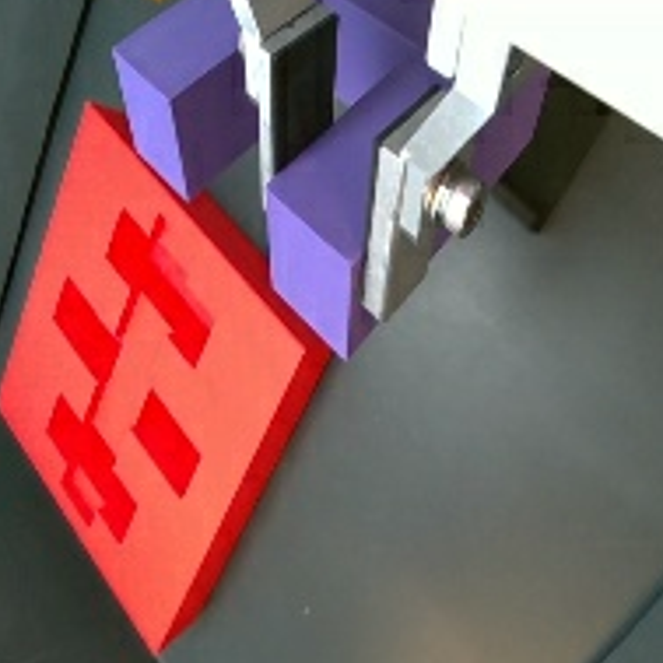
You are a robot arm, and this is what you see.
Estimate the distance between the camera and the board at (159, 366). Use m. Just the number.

0.394

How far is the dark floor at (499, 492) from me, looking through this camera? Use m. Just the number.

0.348

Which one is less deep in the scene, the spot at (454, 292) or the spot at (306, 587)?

spot at (454, 292)

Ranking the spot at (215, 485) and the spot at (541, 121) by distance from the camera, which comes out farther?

spot at (215, 485)

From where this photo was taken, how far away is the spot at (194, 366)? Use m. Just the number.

0.384

